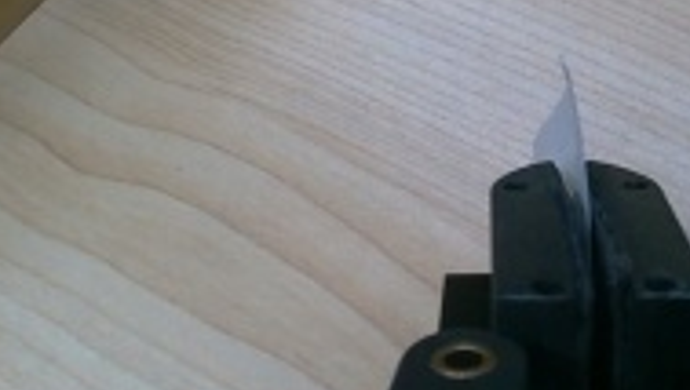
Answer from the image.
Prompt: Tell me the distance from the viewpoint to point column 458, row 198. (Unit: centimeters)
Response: 16.2

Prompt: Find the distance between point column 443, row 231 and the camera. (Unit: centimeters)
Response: 16.1

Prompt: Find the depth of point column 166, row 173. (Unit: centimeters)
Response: 18.6

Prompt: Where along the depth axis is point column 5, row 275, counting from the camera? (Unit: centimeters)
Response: 18.7

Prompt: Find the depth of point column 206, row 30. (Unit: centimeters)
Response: 20.0

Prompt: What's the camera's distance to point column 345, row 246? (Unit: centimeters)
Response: 16.6

